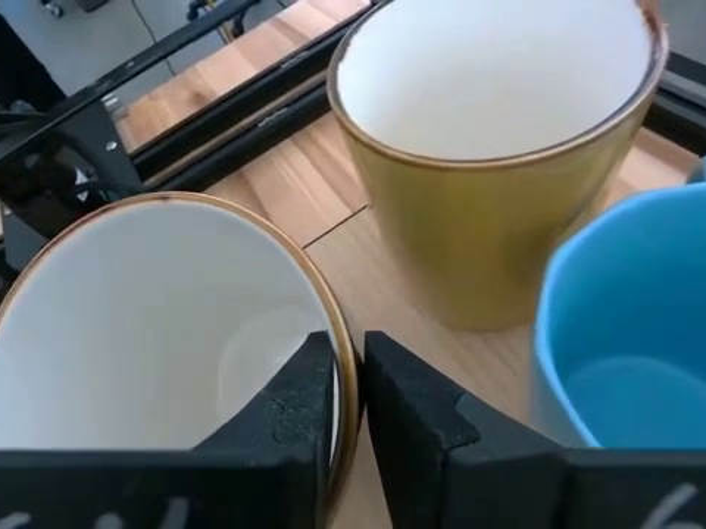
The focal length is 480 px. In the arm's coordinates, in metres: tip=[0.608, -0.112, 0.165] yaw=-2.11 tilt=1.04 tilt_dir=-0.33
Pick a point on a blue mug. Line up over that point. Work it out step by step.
Blue mug: at (664, 338)
Where the gripper would land: (352, 348)
Gap right in the image ≈ 0.095 m
Gap up in the image ≈ 0.032 m
Image right, in the arm's axes = (cos(yaw), sin(yaw)) = (cos(-2.11), sin(-2.11)) = (-0.513, -0.858)
Image up, in the arm's axes = (-sin(yaw), cos(yaw)) = (0.858, -0.513)
Move = gap right × image right + gap up × image up = 0.095 × (-0.513, -0.858) + 0.032 × (0.858, -0.513) = (-0.021, -0.098) m
Goal = tip + move = (0.608, -0.112) + (-0.021, -0.098) = (0.587, -0.210) m
Distance to move = √((-0.021)² + (-0.098)²) = 0.100 m
Lined up to begin with (within 0.02 m)? 0.100 ≥ 0.02, so no
